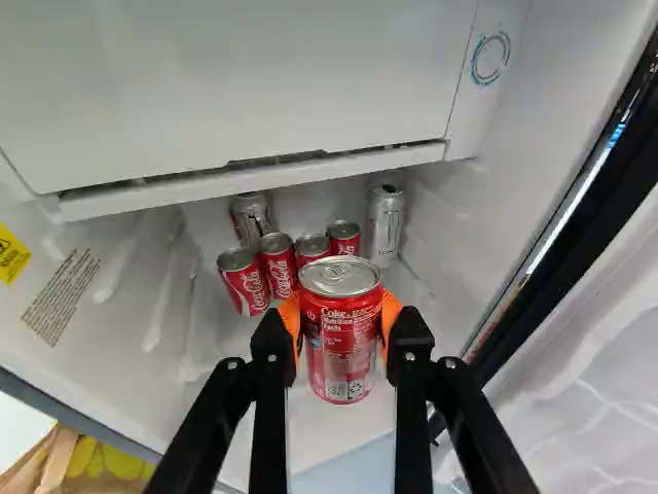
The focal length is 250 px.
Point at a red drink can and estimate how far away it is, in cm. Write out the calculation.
Position in the image: (312, 246)
Edge pixels: (296, 252), (329, 248)
Apparent size = sqrt((329 - 296)**2 + (252 - 248)**2) = 33 px
True size ~ 4.7 cm
Distance = focal length * true size / apparent size = 250 * 4.7 / 33 = 35.6 cm
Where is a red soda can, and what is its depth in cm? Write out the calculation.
Position in the image: (278, 252)
Edge pixels: (263, 268), (294, 263)
Apparent size = sqrt((294 - 263)**2 + (268 - 263)**2) = 31 px
True size ~ 4.3 cm
Distance = focal length * true size / apparent size = 250 * 4.3 / 31 = 34.7 cm
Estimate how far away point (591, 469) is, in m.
0.246
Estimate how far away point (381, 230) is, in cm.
41.2
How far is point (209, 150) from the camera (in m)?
0.173
